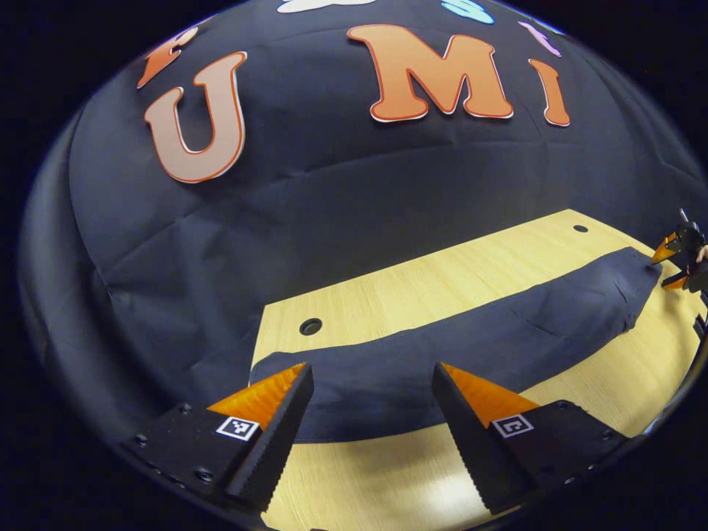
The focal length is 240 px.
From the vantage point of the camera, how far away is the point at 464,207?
1.744 ft

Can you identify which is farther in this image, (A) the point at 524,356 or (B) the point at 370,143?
(B) the point at 370,143

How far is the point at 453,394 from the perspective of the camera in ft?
0.305

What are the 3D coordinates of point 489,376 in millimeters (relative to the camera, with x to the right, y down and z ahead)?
(179, 169, 245)

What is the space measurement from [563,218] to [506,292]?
20.69 inches

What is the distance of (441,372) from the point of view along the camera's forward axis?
0.120 m

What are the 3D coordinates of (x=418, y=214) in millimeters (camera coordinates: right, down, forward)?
(150, -137, 525)

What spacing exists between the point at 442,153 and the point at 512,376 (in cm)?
49.0

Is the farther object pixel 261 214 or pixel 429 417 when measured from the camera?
pixel 261 214

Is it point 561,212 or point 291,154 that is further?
point 561,212

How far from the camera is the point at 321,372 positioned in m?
0.330

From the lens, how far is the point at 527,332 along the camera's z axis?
0.925 ft

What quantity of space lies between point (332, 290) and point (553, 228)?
71.4 cm

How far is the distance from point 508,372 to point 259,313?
0.590m

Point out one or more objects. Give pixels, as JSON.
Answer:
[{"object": "cuffs", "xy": [282, 369]}]

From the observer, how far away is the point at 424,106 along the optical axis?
0.349m

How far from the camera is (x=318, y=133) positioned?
373 millimetres

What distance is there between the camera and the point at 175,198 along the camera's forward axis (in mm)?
390
